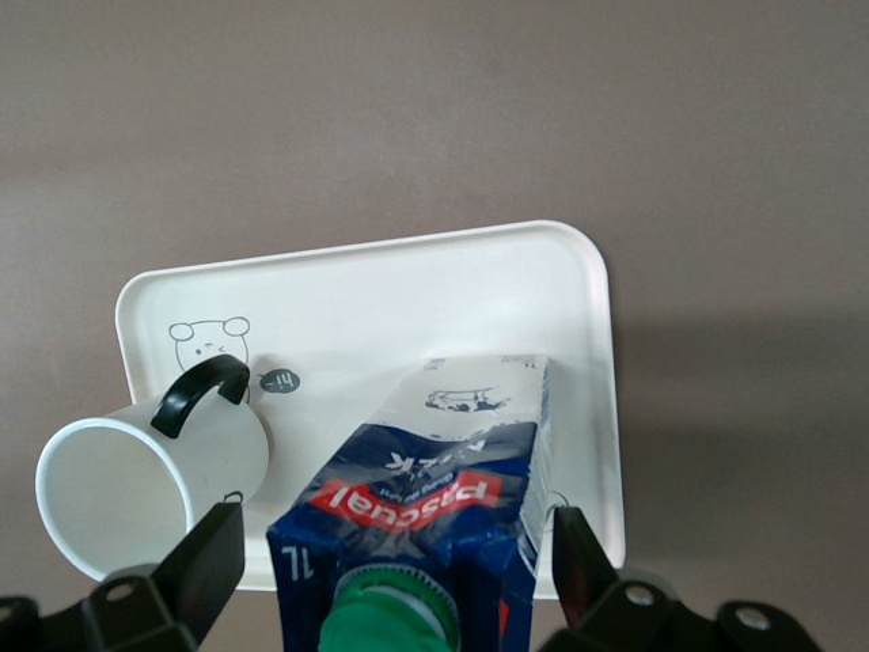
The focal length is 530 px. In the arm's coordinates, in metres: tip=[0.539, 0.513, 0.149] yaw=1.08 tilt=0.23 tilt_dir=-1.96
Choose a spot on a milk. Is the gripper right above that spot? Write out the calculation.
Milk: pixel (435, 501)
Spot straight below the gripper: (403, 519)
Offset right in the picture ≈ 0.015 m
Offset up in the picture ≈ 0.015 m
Picture right, in the arm's axes = (cos(yaw), sin(yaw)) = (cos(1.08), sin(1.08)) = (0.471, 0.882)
Picture up, in the arm's axes = (-sin(yaw), cos(yaw)) = (-0.882, 0.471)
Move = offset right * picture right + offset up * picture up = 0.015 * (0.471, 0.882) + 0.015 * (-0.882, 0.471) = (-0.006, 0.020) m
Target = tip + move = (0.539, 0.513) + (-0.006, 0.020) = (0.533, 0.533) m
Distance to move = sqrt((-0.006)^2 + 0.020^2) = 0.021 m
Lined up (within 0.02 m)? 0.021 >= 0.02, so no
